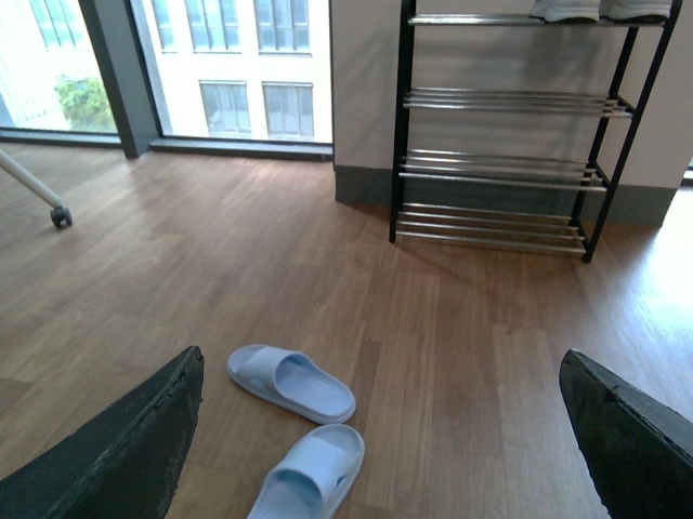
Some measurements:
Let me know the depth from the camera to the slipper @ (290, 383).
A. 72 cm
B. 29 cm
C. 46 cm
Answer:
A.
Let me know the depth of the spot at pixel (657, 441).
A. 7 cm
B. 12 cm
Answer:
A.
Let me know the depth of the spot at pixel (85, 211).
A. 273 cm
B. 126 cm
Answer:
B.
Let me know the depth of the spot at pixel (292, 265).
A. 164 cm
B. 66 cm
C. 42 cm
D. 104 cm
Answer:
D.
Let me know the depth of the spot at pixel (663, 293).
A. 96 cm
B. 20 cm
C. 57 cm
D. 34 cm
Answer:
A.
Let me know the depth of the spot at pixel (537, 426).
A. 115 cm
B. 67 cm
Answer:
B.
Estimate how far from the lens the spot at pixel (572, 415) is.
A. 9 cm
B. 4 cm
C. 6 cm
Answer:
A.
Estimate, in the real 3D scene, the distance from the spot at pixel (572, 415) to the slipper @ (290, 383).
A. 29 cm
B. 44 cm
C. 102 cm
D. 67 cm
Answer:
D.
